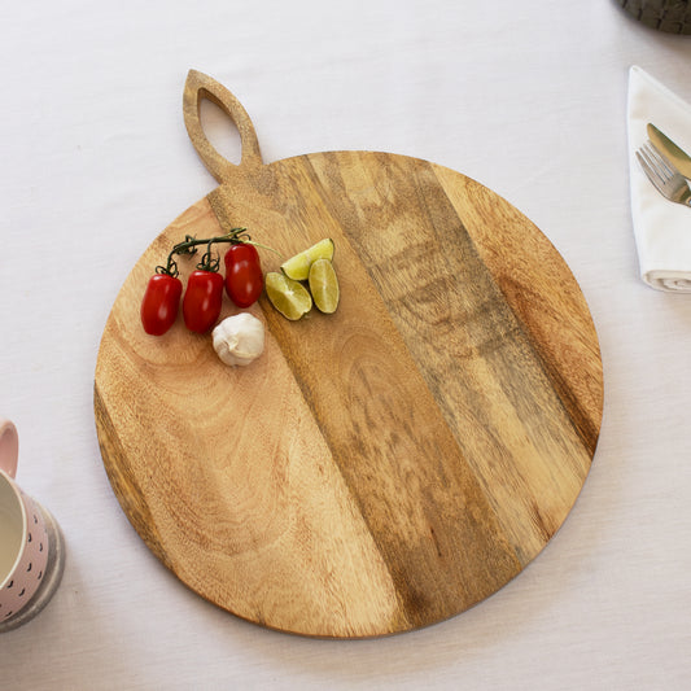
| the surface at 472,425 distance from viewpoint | 0.879 m |
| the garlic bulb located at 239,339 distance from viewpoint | 0.868 m |
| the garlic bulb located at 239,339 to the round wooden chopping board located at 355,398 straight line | 0.106 m |
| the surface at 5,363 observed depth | 0.931 m |
